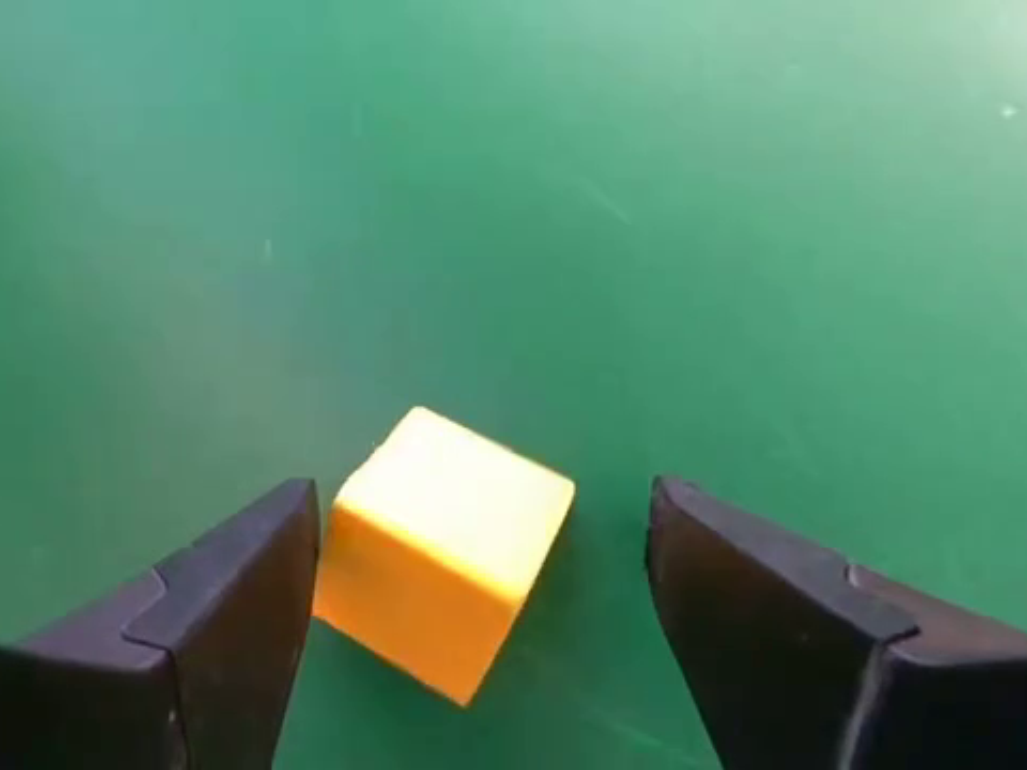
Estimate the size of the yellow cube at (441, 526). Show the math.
True size ≈ 3.6 cm
Edge pixels: (377, 655), (485, 439)
Apparent size = √((485 - 377)² + (655 - 439)²) = 241 px
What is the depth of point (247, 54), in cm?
14.8
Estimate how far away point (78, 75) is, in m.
0.152
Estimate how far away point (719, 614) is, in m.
0.082
